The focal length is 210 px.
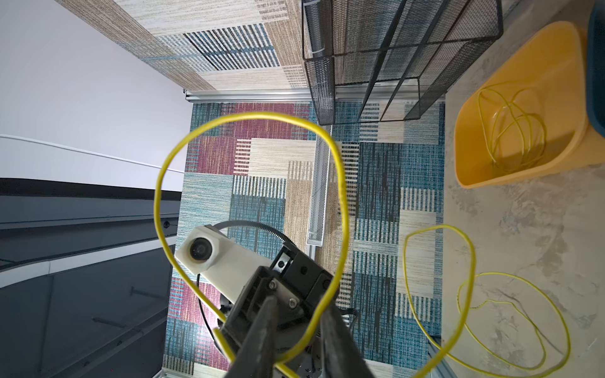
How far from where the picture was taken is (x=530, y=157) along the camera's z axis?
1.105 feet

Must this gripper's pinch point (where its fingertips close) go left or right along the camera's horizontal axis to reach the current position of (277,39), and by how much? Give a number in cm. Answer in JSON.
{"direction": "left", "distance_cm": 5.6}

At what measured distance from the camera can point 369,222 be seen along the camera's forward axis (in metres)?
0.73

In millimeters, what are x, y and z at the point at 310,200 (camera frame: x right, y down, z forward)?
(42, 47, 772)

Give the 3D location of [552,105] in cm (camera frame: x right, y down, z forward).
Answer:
(36.6, -11.0, 30.7)

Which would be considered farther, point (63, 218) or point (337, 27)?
point (63, 218)

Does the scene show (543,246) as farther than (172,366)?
No

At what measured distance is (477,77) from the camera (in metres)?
0.50

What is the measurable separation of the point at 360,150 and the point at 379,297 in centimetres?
46.6

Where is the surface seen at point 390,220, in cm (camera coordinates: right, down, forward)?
(30.8, 10.7, 71.6)

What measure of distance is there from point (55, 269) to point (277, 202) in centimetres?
172.8

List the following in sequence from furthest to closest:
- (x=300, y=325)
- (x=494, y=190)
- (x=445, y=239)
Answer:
(x=445, y=239)
(x=494, y=190)
(x=300, y=325)

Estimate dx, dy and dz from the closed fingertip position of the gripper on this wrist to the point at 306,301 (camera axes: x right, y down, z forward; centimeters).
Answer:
(0.7, 4.0, 8.4)

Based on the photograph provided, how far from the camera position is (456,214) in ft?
1.81

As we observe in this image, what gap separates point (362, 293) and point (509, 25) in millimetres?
720

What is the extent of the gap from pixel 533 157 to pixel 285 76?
2.072 feet

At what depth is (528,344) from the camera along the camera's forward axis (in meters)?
0.33

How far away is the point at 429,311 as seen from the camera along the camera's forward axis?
673mm

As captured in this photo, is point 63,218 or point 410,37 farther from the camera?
point 63,218

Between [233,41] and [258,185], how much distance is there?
1.423ft

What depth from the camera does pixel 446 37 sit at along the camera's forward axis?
0.47 m

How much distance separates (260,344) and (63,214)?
103.69 inches

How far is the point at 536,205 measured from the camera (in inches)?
12.91

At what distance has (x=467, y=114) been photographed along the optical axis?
431mm

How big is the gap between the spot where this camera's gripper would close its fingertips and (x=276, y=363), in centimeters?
4.8

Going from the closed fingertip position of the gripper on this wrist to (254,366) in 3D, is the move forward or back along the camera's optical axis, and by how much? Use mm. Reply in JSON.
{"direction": "back", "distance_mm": 36}

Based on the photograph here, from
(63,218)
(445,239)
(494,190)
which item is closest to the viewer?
(494,190)
